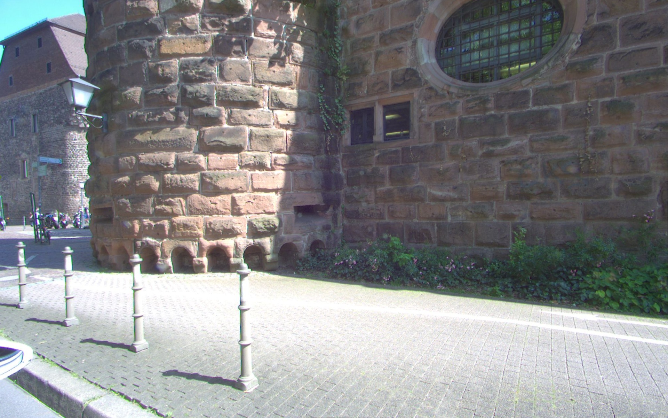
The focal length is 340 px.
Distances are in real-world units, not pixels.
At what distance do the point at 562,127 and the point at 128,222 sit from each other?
838 centimetres

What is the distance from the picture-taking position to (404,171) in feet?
23.8

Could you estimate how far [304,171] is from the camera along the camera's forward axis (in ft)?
24.3

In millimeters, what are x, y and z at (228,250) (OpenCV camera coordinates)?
(-2126, 675, 6814)

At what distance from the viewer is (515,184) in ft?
20.6

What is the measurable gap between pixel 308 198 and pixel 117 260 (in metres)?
4.27

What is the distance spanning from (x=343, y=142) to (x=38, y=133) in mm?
44251

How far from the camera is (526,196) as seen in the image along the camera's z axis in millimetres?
6172

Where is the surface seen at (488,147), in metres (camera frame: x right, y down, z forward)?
(2.92, -1.24, 6.46)

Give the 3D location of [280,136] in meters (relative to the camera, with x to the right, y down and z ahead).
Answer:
(-1.12, -1.57, 7.08)

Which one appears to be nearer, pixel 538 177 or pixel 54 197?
pixel 538 177

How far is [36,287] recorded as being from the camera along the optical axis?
5991 mm

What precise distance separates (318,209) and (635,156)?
5820mm

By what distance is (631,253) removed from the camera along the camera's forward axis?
5.46m

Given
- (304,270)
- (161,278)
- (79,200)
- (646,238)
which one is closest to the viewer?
(646,238)

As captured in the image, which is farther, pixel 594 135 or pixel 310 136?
pixel 310 136

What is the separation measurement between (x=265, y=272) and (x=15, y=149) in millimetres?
48819

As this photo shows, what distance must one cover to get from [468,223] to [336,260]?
116 inches

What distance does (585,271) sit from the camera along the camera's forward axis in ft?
16.5

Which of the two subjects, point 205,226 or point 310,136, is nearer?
point 205,226

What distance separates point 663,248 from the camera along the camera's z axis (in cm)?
523

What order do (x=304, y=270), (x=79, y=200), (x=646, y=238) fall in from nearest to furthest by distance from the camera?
(x=646, y=238), (x=304, y=270), (x=79, y=200)

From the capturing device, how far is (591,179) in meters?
5.67
